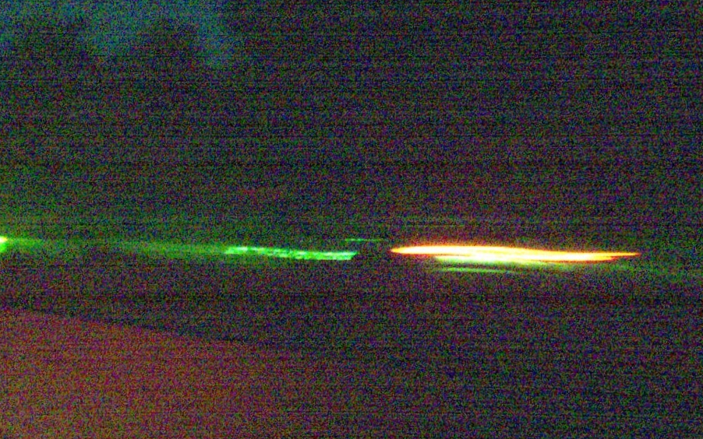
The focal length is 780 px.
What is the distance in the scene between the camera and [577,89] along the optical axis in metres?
29.9

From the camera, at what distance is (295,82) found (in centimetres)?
4192

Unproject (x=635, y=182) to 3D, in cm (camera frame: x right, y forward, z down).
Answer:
(871, 2475, -113)

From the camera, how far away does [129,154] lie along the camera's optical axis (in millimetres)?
43791

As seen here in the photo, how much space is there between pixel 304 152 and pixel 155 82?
14.8 m

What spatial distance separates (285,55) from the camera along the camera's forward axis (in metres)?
38.3

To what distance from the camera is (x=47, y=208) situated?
46592mm

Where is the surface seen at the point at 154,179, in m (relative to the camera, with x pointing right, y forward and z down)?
(-10.73, 41.54, -2.13)

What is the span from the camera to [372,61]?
36.2 metres

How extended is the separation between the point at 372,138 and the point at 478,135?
655cm

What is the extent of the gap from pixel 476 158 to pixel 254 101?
522 inches

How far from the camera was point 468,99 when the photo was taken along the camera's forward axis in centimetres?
3193

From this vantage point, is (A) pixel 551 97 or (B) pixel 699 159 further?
(A) pixel 551 97

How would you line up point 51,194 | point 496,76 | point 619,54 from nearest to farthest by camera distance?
point 619,54, point 496,76, point 51,194

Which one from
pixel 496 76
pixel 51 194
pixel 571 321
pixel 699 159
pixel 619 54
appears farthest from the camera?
pixel 51 194

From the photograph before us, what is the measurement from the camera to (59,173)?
4847 cm

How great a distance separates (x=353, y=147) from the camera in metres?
33.9

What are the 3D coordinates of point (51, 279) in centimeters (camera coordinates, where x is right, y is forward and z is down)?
(-292, 739, 57)

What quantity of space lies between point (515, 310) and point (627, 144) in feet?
81.3

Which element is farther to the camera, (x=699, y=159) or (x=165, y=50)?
(x=165, y=50)

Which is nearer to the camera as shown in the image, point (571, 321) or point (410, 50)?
point (571, 321)

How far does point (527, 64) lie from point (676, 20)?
20.6 feet

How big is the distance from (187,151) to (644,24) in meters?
24.4
